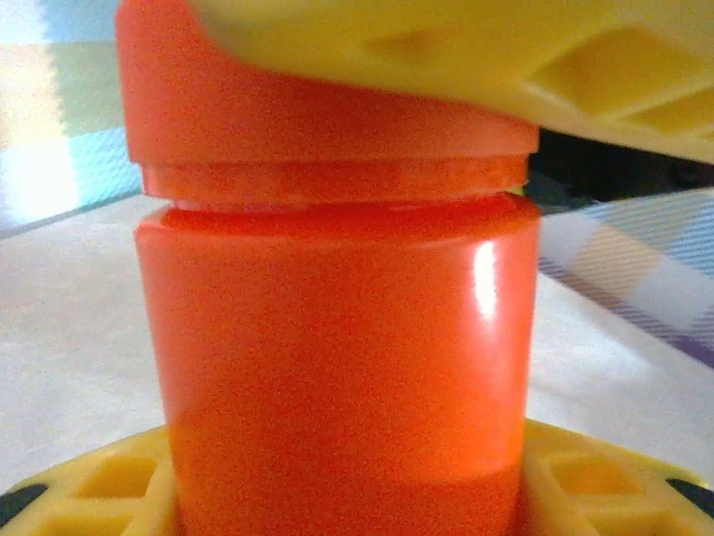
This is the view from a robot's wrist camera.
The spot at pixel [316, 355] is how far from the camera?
~4.9 centimetres
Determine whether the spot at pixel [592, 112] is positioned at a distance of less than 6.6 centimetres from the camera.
yes
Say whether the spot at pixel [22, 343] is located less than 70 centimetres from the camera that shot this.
yes
